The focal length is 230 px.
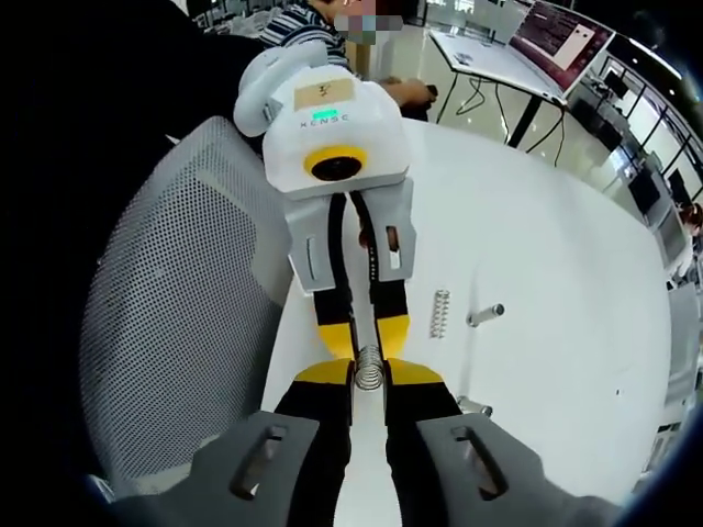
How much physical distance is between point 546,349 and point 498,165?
32.2 centimetres

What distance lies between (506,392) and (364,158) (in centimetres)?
27.9

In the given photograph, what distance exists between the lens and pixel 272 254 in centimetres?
26.3

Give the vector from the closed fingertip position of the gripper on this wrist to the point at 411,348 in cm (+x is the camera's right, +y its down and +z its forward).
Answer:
(4.9, 3.0, 10.0)

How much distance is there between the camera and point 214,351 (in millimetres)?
188

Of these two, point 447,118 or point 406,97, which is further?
point 447,118

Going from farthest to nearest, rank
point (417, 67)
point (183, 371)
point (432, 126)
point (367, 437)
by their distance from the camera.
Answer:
1. point (417, 67)
2. point (432, 126)
3. point (367, 437)
4. point (183, 371)

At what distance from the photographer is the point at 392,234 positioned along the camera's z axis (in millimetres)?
139

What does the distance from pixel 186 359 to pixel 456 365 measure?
27.0cm

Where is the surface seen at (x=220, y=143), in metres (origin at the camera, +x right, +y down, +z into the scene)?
(-0.126, -0.106, 0.163)

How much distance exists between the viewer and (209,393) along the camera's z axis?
0.567 feet

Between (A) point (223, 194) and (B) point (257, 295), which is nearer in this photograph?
(A) point (223, 194)

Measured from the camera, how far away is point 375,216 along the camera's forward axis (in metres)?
0.138

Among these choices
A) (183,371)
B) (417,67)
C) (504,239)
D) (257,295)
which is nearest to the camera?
(183,371)

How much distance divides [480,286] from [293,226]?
8.87 inches

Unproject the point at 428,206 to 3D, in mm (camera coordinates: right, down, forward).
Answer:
(93, -73, 301)

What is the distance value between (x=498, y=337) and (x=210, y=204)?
0.333m

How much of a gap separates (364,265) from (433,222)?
4.30 inches

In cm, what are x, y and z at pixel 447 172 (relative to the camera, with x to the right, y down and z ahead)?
(13.8, -13.8, 33.1)

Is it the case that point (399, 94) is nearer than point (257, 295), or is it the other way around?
point (257, 295)

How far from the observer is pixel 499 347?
8.71 inches

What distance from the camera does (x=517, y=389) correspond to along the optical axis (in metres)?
0.197

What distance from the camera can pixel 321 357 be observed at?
222mm

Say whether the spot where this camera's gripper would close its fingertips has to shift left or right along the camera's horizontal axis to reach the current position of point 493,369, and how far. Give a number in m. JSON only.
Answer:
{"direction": "right", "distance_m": 0.147}

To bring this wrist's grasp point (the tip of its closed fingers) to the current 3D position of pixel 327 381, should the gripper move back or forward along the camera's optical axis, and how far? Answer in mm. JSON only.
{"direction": "back", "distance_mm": 38}

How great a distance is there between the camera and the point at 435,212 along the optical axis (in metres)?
0.297

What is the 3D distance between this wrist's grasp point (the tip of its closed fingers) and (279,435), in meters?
0.082
